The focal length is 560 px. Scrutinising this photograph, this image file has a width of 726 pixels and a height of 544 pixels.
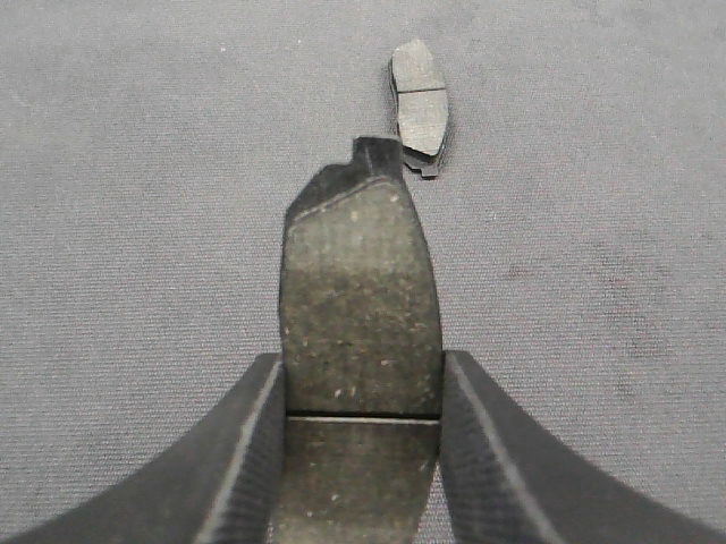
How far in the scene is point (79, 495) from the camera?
0.909 feet

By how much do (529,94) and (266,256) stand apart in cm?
21.1

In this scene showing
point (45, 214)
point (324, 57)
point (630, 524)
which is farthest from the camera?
point (324, 57)

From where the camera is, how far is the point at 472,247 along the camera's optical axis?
0.336 metres

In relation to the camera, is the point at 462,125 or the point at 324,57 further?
the point at 324,57

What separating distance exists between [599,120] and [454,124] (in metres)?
0.097

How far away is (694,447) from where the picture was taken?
0.290m

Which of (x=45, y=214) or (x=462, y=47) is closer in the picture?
(x=45, y=214)

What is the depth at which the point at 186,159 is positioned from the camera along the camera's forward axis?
362mm

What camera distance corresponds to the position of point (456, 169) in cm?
36.0

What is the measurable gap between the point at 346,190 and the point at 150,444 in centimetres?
22.5

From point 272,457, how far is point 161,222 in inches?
10.48

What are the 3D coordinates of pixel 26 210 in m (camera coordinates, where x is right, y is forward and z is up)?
(-0.204, 0.345, 0.027)

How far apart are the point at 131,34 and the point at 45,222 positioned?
0.160 meters

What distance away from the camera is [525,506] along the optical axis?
0.068m

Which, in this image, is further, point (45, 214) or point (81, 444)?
point (45, 214)

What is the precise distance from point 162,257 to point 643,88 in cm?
33.6

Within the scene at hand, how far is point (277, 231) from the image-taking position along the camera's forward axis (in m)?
0.339

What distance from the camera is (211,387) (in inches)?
11.72

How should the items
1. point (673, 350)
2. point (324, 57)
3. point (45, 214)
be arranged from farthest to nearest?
point (324, 57), point (45, 214), point (673, 350)

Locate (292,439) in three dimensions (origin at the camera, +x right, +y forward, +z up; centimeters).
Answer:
(-1.5, 11.7, -3.8)

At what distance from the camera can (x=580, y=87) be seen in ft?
1.281

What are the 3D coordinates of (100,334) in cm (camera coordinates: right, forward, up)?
(-14.4, 31.0, -4.4)
